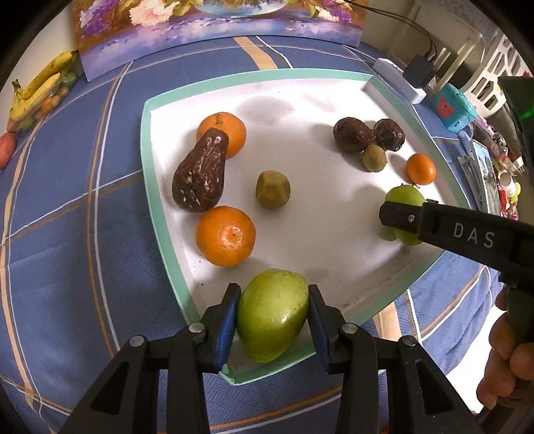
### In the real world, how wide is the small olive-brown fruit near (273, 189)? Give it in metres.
0.023m

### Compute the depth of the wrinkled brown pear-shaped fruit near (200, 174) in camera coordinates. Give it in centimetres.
11.1cm

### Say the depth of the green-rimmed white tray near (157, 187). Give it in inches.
4.7in

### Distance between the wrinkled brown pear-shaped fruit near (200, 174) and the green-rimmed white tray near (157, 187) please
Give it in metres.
0.036m

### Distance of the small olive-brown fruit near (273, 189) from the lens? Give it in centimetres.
12.7cm

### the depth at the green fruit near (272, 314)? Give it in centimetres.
9.0cm

